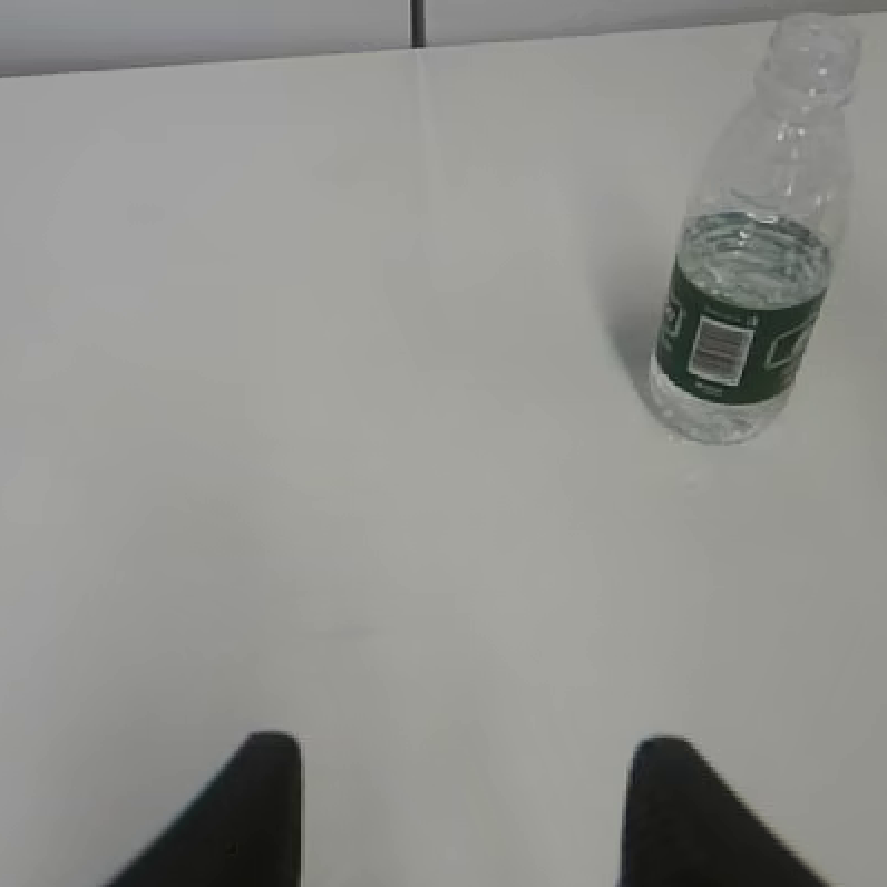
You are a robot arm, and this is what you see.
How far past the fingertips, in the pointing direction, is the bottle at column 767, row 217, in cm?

28.5 cm

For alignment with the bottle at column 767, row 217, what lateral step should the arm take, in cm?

right by 10.2 cm

